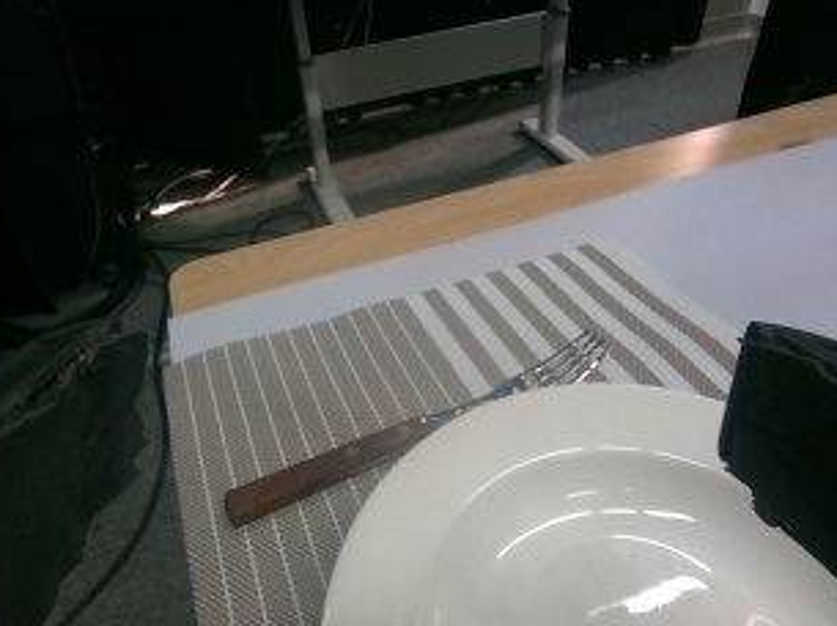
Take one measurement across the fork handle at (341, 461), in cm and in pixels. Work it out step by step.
Physical span ≈ 9.8 cm
Edges: (229, 510), (428, 425)
Span in the image = √((428 - 229)² + (510 - 425)²) = 216 px
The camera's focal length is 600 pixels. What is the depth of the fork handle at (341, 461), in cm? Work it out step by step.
Distance from the camera = focal length × physical span / span in the image = 600 × 9.8 / 216 = 27.2 cm
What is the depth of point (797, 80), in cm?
127.2
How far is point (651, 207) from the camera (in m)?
0.426
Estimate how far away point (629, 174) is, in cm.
50.3
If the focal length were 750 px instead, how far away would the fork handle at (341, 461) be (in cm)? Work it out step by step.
Distance from the camera = focal length × physical span / span in the image = 750 × 9.8 / 216 = 34.0 cm
